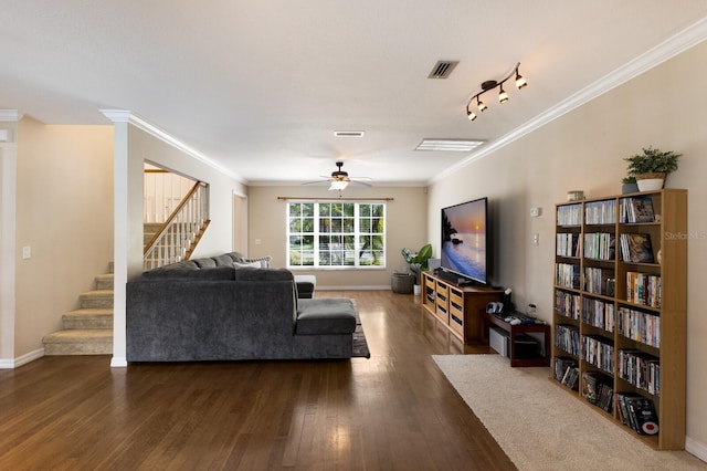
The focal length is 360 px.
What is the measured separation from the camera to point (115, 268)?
379 centimetres

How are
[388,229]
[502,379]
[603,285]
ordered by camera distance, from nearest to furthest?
[603,285] → [502,379] → [388,229]

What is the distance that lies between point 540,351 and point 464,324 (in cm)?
90

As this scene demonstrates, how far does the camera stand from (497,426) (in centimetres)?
260

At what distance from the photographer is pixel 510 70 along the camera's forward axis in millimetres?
2742

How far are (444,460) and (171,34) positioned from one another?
3098mm

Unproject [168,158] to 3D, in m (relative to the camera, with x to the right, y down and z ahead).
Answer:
(-2.33, -0.97, 4.57)

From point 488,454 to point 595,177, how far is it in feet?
7.85

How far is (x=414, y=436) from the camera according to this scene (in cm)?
247

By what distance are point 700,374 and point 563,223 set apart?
1.44 meters

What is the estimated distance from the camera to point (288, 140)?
4758 millimetres

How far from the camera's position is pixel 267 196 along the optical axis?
8672 millimetres

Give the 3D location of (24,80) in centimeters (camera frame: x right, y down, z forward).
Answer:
(-267, -126, 296)

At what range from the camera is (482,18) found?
207 cm

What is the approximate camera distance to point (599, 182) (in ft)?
10.1

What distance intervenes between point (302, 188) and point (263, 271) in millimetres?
5009

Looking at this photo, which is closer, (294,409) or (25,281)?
(294,409)

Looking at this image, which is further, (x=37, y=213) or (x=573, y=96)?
(x=37, y=213)

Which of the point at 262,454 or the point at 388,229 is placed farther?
the point at 388,229

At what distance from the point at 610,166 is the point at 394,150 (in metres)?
2.89

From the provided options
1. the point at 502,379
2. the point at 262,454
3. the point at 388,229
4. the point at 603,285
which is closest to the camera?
the point at 262,454

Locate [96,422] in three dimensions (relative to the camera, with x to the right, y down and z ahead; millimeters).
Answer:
(-1889, 1377, 2674)

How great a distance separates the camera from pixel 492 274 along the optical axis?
16.6 ft
